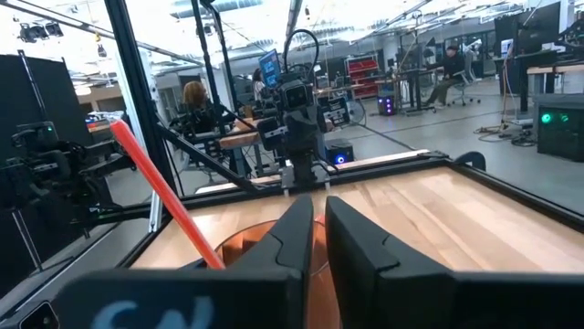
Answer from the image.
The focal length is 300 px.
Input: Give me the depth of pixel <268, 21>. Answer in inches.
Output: about 191.9 in
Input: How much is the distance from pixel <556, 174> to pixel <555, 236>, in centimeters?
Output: about 329.8 cm
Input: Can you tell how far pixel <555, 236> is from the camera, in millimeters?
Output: about 428 mm
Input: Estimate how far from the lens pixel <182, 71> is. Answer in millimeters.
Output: about 4910 mm
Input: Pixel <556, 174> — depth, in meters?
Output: about 2.866 m
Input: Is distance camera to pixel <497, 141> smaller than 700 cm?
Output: yes
